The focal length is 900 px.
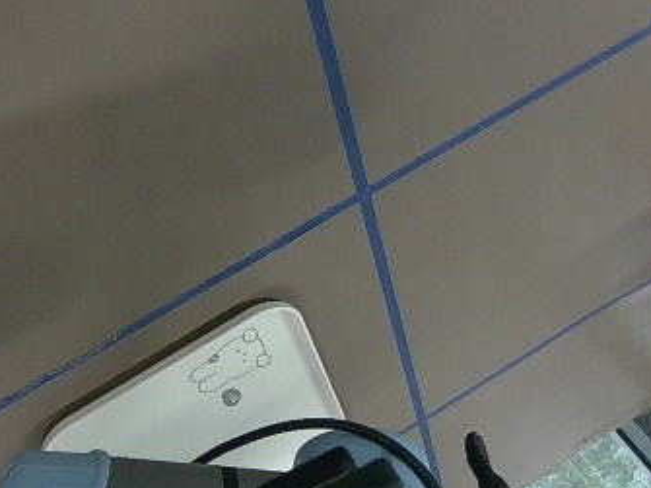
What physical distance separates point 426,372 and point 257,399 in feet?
0.681

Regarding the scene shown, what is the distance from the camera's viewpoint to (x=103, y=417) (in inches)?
26.57

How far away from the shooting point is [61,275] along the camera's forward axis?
559 mm

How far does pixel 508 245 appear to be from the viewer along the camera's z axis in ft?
2.663

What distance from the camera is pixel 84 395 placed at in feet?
2.147

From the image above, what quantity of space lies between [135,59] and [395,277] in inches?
13.41

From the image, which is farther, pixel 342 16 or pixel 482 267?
pixel 482 267

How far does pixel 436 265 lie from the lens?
77.4 centimetres

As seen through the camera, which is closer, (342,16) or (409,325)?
(342,16)

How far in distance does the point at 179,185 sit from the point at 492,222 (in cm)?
31.8

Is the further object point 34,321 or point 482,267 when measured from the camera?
point 482,267

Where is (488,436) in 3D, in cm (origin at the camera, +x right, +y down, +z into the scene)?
(19.9, 23.5, 110.5)

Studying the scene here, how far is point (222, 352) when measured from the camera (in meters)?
0.694

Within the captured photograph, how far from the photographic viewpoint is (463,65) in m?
0.616

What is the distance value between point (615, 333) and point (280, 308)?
1.805 feet

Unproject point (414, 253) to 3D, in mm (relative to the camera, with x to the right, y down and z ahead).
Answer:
(73, 8, 745)

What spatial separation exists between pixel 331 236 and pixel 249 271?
6.7 centimetres

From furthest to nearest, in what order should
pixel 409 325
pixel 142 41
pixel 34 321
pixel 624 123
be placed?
pixel 409 325, pixel 624 123, pixel 34 321, pixel 142 41

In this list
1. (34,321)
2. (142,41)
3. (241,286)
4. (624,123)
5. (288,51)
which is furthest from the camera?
(624,123)

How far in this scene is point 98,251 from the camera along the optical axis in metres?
0.562

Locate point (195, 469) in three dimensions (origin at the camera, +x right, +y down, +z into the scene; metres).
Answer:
(-0.067, 0.115, 0.459)

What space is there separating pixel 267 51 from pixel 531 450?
0.852 metres

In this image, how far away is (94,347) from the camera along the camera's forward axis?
2.040 feet
